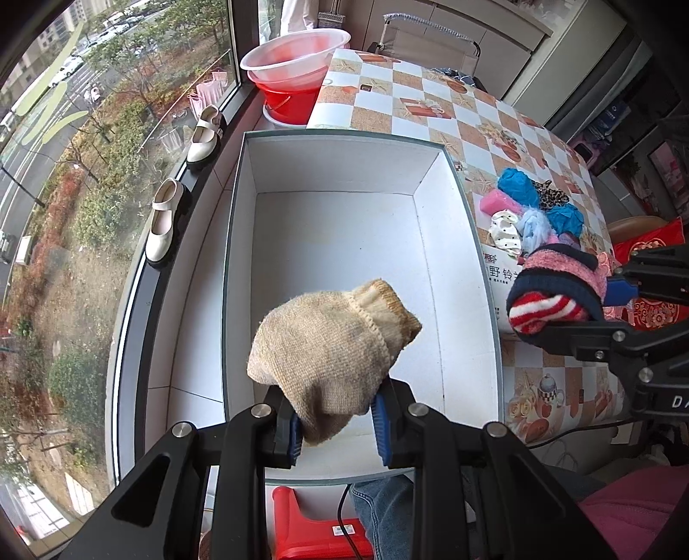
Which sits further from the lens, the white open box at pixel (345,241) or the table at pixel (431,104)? the table
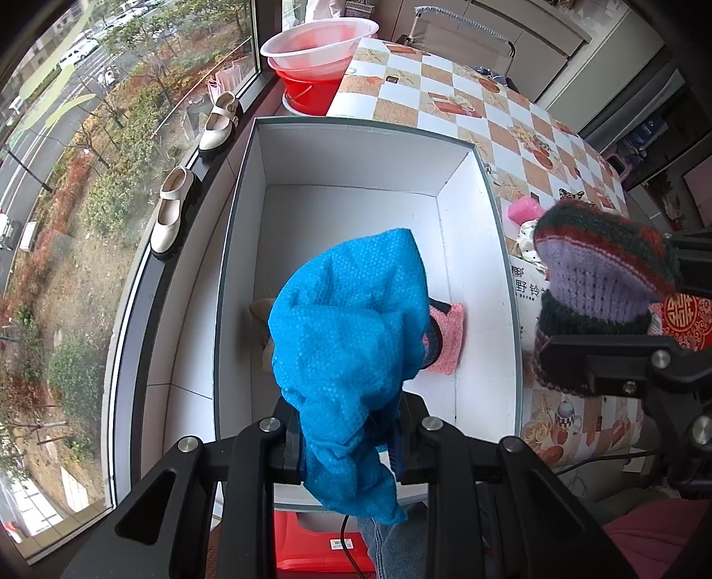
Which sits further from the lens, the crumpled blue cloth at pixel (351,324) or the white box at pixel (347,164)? the white box
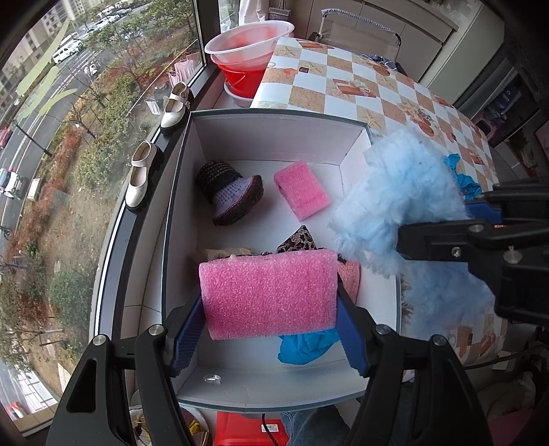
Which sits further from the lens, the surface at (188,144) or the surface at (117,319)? the surface at (117,319)
